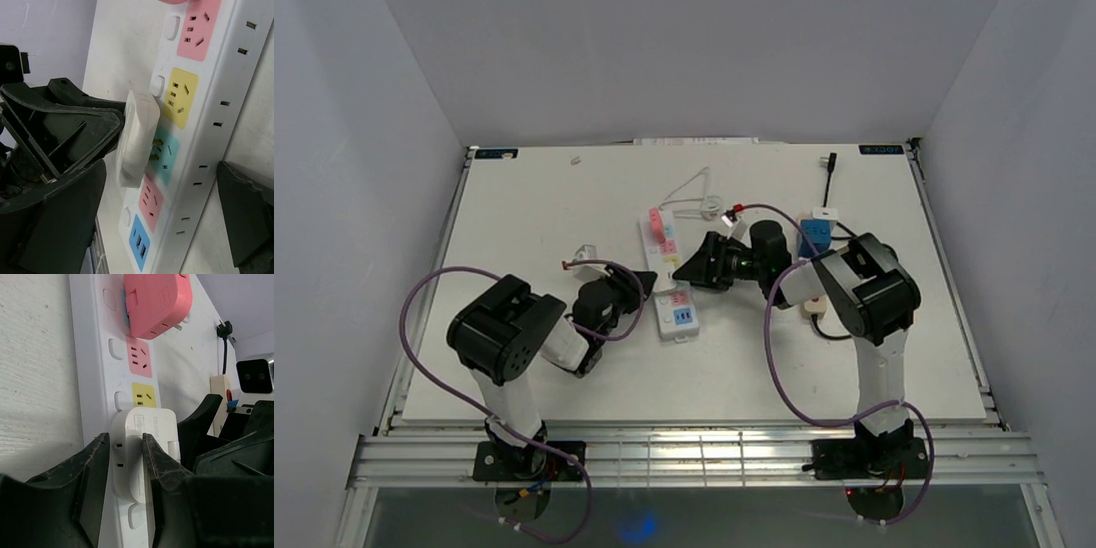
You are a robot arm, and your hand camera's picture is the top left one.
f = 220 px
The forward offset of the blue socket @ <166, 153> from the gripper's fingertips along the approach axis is 1 centimetre.
